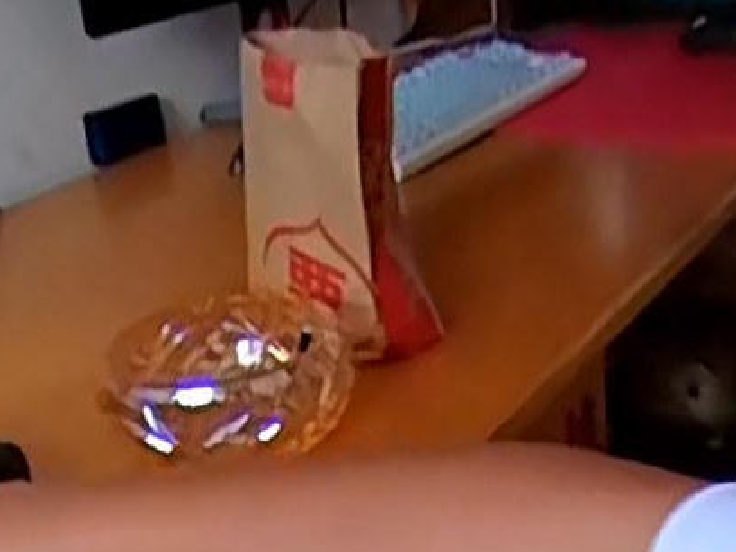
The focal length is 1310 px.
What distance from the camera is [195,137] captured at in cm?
137.1

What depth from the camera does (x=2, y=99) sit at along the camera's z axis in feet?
3.783

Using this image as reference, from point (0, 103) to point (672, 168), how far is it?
59.3 cm

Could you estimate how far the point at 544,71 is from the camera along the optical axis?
1362 mm

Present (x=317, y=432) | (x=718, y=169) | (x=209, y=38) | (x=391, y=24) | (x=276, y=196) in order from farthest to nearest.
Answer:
(x=391, y=24), (x=209, y=38), (x=718, y=169), (x=276, y=196), (x=317, y=432)

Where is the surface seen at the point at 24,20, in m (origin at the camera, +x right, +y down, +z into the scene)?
(-0.292, -0.217, 1.137)

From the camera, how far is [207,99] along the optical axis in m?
1.370

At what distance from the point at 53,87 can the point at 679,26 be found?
701 millimetres

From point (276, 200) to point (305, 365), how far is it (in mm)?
139

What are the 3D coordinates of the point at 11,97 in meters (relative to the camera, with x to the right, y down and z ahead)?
(-0.309, -0.155, 1.160)

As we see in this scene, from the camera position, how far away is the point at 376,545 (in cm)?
41.5

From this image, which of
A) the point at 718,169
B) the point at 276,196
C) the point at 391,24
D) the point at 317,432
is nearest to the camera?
the point at 317,432

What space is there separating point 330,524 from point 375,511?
0.060ft

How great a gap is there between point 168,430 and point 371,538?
0.245 m

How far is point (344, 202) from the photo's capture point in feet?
2.395

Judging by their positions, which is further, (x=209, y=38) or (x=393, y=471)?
(x=209, y=38)

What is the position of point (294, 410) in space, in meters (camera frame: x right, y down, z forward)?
(-0.037, 0.067, 0.648)

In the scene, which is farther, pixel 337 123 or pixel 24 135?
pixel 24 135

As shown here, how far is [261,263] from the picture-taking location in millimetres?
798

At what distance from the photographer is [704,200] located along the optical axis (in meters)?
1.184

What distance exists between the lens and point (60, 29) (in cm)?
116.9

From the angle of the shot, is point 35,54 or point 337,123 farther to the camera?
point 35,54

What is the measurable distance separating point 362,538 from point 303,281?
357mm
